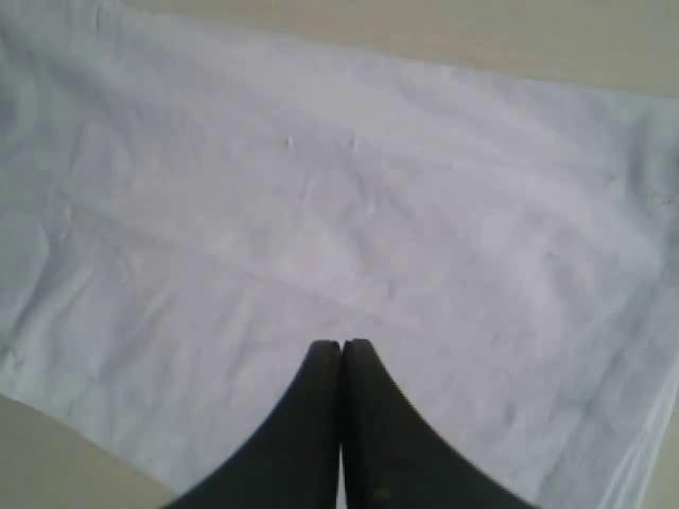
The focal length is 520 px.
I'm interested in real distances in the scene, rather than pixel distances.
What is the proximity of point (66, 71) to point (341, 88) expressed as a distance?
6.58 inches

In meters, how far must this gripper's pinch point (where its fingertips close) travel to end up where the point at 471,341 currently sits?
0.133

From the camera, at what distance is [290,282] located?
10.28 inches

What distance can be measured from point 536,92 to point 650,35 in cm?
5.6

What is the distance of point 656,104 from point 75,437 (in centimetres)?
32.6

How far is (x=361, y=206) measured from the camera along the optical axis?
0.259 metres

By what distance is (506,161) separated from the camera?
24.7 cm

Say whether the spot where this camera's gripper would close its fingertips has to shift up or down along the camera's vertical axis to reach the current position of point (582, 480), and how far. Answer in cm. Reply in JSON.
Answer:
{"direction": "down", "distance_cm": 6.9}

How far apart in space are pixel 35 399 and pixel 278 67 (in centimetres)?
22.0

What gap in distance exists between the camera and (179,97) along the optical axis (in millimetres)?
291

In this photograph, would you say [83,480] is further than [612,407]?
Yes

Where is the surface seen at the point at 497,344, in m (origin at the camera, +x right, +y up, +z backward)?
(0.071, -0.050, -0.236)

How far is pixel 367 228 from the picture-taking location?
10.10 inches

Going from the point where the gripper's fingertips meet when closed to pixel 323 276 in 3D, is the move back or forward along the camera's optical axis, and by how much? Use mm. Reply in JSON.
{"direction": "forward", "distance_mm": 138}

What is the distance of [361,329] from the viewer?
0.250 metres

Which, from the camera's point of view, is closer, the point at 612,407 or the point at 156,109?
the point at 612,407

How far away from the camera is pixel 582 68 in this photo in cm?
24.7

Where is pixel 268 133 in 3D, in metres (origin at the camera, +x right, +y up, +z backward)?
(-0.036, 0.053, -0.276)

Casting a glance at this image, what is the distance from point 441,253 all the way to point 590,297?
0.216ft

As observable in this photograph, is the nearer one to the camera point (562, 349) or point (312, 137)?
point (562, 349)

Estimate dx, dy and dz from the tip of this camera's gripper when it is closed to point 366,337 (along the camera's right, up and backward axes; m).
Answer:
(0.012, -0.016, -0.129)

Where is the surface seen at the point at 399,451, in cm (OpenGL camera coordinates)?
(0.9, -3.1, -7.4)

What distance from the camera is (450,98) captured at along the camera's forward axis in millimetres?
258

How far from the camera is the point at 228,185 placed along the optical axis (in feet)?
0.908

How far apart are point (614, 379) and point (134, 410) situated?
0.746 feet
